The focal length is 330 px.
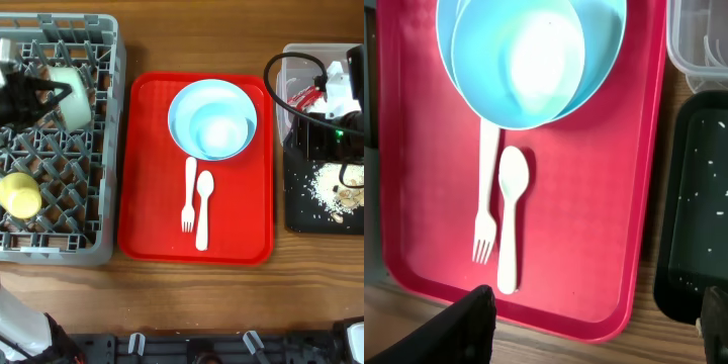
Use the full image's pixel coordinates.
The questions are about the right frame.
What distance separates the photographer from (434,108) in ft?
1.227

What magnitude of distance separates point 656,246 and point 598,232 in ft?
0.183

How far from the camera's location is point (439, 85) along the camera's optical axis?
1.204ft

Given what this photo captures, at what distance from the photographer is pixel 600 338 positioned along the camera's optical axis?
0.313m

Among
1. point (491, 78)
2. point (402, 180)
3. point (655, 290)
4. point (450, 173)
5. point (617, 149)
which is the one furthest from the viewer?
point (402, 180)

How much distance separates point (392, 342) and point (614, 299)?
0.316 m

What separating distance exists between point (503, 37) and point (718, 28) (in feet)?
0.628

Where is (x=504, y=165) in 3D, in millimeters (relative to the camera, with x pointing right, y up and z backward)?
(-39, 17, -336)

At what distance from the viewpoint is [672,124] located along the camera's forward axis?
27.0cm

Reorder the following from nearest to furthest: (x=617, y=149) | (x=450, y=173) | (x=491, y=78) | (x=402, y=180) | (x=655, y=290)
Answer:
(x=655, y=290)
(x=617, y=149)
(x=491, y=78)
(x=450, y=173)
(x=402, y=180)

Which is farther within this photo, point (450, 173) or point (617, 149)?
point (450, 173)

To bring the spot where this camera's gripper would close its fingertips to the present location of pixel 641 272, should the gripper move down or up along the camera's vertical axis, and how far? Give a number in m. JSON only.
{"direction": "down", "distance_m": 0.051}

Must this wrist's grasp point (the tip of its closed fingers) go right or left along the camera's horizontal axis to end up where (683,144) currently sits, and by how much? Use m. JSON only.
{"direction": "right", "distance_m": 0.103}

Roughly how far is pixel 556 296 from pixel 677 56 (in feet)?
0.863

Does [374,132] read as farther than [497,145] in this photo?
Yes

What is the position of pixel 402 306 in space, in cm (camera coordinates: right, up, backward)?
(-17.8, -15.6, -44.4)

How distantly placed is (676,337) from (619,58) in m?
0.265

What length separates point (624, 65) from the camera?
281 millimetres

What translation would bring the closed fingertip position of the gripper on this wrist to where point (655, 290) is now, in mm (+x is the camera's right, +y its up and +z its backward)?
(78, -57, -172)

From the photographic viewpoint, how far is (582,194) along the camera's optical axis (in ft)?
1.033

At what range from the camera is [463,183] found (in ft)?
1.222

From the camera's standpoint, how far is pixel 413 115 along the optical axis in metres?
0.388

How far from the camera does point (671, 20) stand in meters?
0.170

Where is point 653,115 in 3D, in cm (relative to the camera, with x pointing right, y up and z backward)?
(9.0, 5.5, -26.4)

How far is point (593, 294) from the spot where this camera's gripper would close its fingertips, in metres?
0.247

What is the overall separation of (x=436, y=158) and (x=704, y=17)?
300 mm
